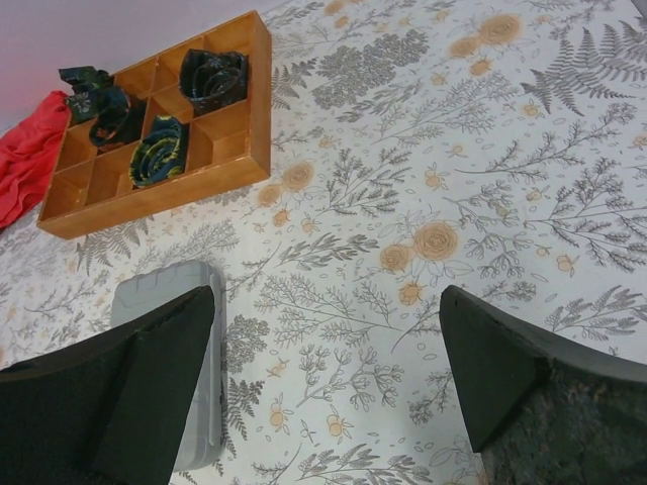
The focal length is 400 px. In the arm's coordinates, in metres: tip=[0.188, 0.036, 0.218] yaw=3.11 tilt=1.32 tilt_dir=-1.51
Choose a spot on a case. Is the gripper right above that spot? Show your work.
Case: at (162, 284)
Going straight down, the gripper lands at: (422, 368)
Offset right in the picture ≈ -0.251 m
Offset up in the picture ≈ 0.091 m
Picture right, in the arm's axes = (cos(yaw), sin(yaw)) = (cos(3.11), sin(3.11)) = (-1.000, 0.032)
Picture up, in the arm's axes = (-sin(yaw), cos(yaw)) = (-0.032, -1.000)
Move = offset right × picture right + offset up × picture up = -0.251 × (-1.000, 0.032) + 0.091 × (-0.032, -1.000) = (0.248, -0.099) m
Goal = tip + move = (0.188, 0.036) + (0.248, -0.099) = (0.436, -0.063) m
Length of the move = √(0.248² + (-0.099)²) = 0.267 m
Lined up (within 0.02 m)? 0.267 ≥ 0.02, so no
